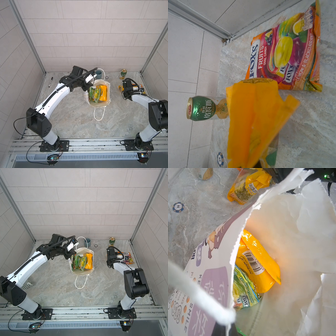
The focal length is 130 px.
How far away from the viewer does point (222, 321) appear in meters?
0.071

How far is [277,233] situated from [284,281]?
0.097 meters

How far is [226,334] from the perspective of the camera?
7.0 centimetres

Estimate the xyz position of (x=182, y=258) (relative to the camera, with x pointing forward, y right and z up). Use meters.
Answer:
(0.359, -0.210, -0.020)

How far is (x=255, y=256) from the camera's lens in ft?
0.796

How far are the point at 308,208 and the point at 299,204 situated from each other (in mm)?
13

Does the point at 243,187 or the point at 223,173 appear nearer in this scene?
the point at 243,187

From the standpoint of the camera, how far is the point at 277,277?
0.276 m

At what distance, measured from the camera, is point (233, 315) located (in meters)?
0.076

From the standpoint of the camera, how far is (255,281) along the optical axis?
0.902ft

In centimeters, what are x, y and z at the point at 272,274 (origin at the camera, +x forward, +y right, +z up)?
(26.6, 3.5, -3.9)

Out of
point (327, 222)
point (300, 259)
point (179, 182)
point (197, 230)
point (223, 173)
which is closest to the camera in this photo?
point (327, 222)

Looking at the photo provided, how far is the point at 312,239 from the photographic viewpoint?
217mm

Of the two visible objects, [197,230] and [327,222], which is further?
[197,230]

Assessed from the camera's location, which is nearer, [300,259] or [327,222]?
[327,222]

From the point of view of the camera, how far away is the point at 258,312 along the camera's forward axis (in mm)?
330

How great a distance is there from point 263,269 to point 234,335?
0.189m

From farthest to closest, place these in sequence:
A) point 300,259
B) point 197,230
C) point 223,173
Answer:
point 223,173
point 197,230
point 300,259

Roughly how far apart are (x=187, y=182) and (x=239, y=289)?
1.438 feet

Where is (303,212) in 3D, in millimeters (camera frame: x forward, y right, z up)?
(191, 66, 50)

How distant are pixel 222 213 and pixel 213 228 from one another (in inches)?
2.48

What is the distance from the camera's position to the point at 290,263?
0.266 meters

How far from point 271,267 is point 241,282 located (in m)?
0.066
